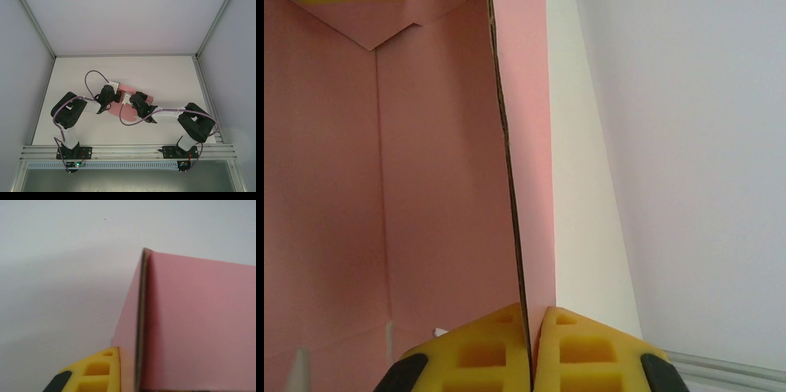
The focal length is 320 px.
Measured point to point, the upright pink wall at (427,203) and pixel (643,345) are 0.117 meters apart.
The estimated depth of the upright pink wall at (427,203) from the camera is 0.155 meters.
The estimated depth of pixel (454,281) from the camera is 0.151 meters.
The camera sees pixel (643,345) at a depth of 0.067 meters.
